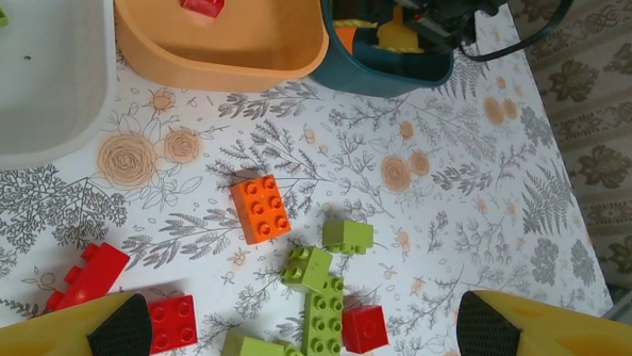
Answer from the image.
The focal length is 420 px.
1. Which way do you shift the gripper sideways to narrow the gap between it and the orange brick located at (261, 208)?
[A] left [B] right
[A]
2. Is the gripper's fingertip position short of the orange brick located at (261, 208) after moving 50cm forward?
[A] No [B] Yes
[A]
